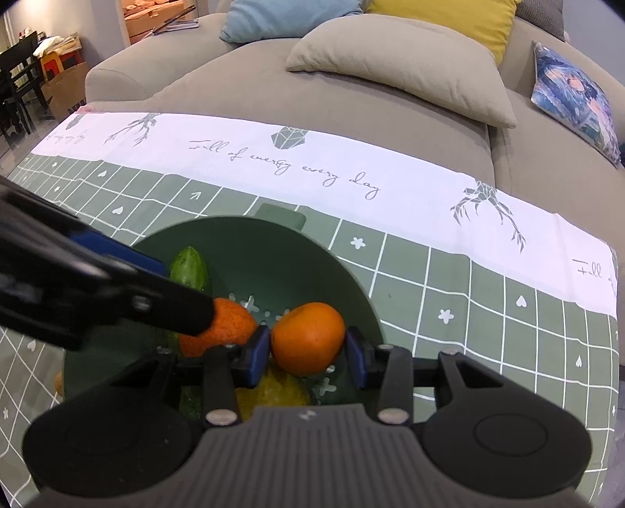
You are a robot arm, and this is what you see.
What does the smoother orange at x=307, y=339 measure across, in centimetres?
3.8 centimetres
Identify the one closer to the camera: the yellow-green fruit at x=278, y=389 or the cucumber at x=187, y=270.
The yellow-green fruit, it seems.
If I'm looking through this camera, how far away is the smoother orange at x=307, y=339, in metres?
Estimated at 0.130 metres.
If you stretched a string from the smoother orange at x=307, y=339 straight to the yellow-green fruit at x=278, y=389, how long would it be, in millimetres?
Somewhere around 41 millimetres.
